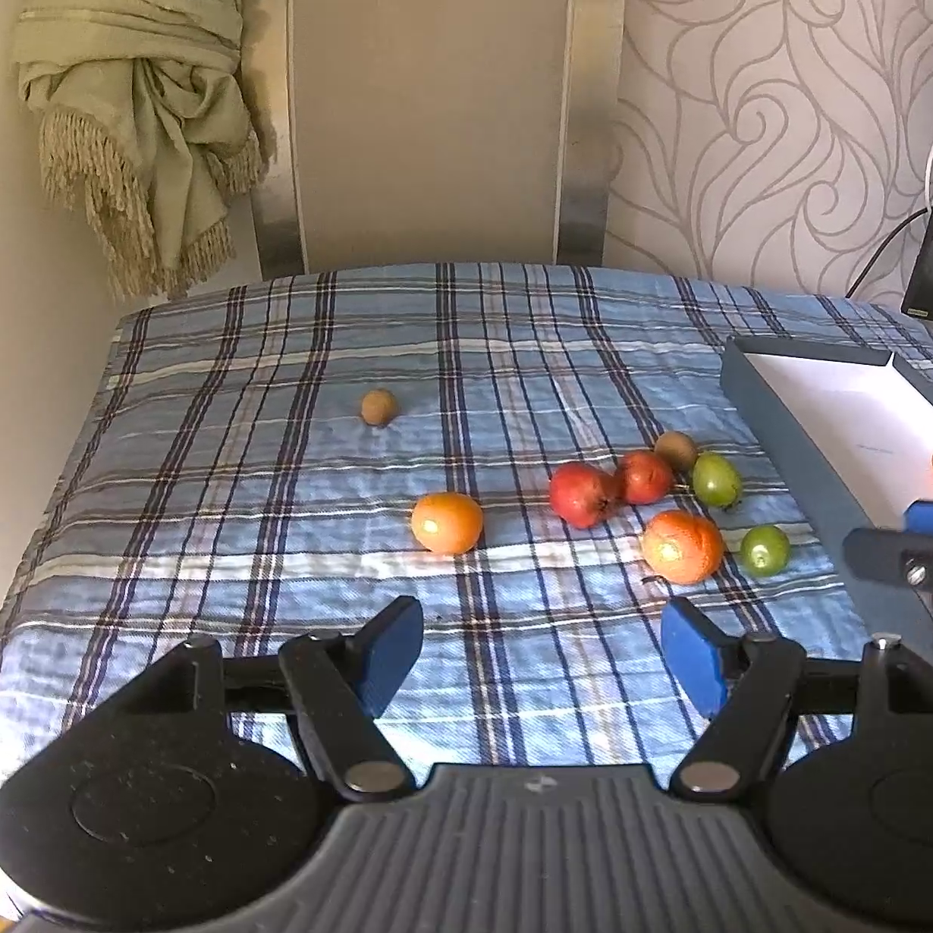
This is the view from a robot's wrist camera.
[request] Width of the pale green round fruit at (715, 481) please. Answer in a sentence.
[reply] The physical width of the pale green round fruit at (715, 481) comes out to 29 millimetres.
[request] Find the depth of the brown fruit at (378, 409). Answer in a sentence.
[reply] The distance between the camera and the brown fruit at (378, 409) comes out to 349 millimetres.
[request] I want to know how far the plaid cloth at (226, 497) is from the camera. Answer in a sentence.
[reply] The camera sees the plaid cloth at (226, 497) at a depth of 294 millimetres.
